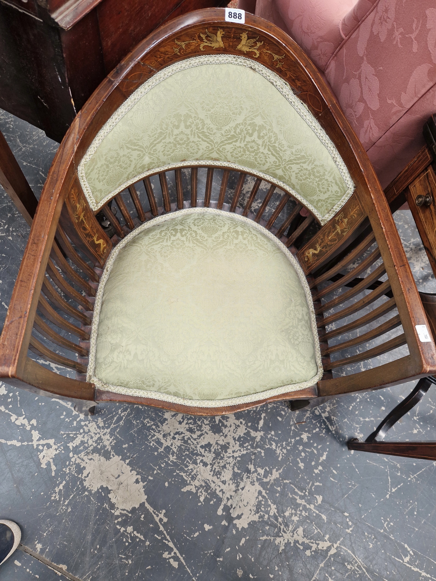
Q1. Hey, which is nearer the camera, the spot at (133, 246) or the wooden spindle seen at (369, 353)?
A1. wooden spindle seen at (369, 353)

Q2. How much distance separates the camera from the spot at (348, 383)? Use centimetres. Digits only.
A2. 81

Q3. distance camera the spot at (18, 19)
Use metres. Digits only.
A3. 0.81

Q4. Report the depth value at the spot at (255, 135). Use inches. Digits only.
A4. 35

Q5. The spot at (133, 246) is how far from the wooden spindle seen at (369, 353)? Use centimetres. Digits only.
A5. 50

